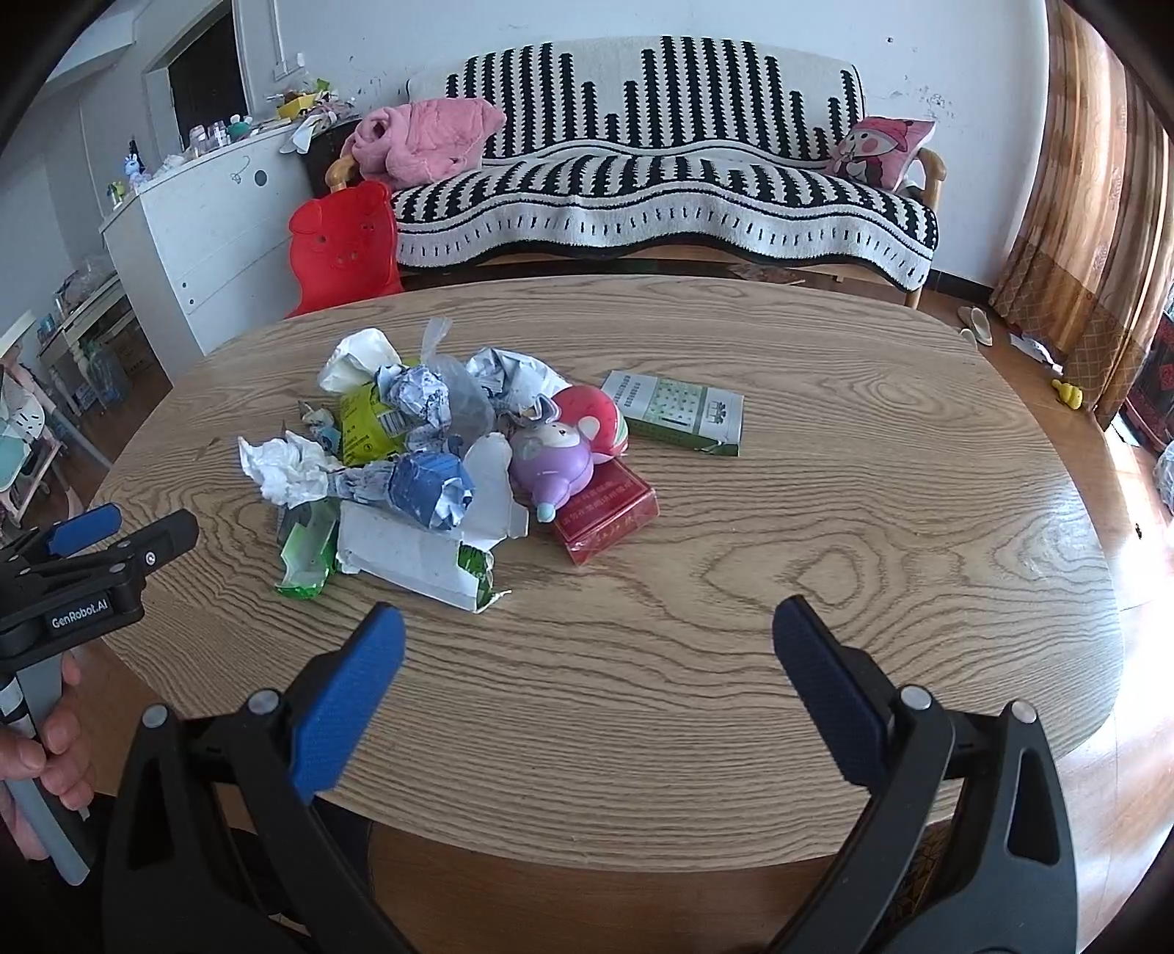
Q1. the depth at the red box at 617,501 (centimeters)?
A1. 24.6

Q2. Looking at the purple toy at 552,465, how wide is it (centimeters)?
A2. 4.1

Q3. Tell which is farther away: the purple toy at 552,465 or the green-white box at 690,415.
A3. green-white box

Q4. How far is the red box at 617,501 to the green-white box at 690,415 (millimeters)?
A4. 95

